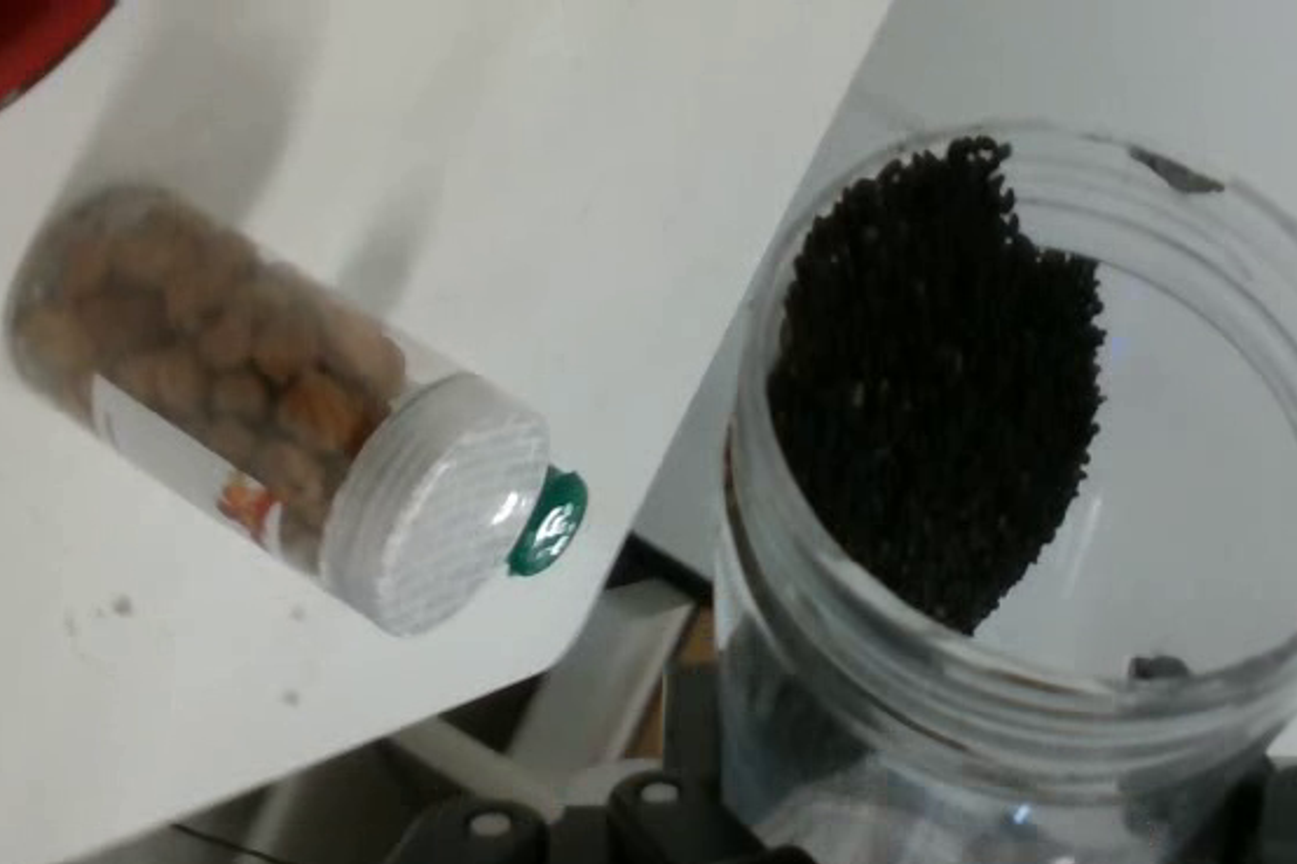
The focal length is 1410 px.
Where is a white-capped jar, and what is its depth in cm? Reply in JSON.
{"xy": [368, 462], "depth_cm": 32.0}
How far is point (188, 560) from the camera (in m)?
0.468
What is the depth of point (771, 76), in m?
0.658
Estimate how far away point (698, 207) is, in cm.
66.4
